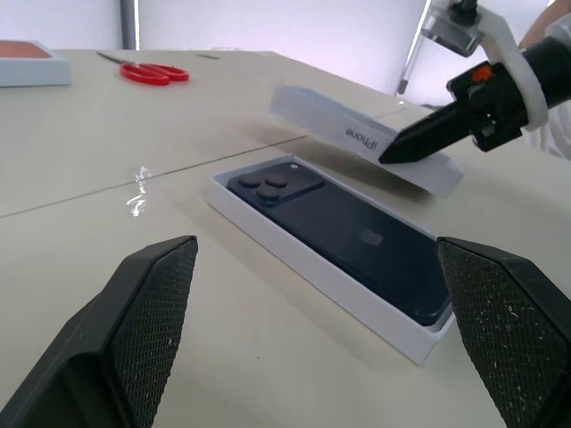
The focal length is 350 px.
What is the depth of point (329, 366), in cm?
16.3
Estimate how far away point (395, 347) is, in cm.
17.4
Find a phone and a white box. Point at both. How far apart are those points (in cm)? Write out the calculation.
Phone: at (373, 232), depth ~ 21.9 cm
White box: at (337, 125), depth ~ 30.6 cm
Gap in the image plane ~ 8.9 cm
Depth gap = 30.6 - 21.9 = 8.7 cm
Distance = sqrt(gap in the image plane**2 + depth gap**2) = sqrt(8.9**2 + 8.7**2) = 12.4 cm
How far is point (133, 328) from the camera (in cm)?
6.3
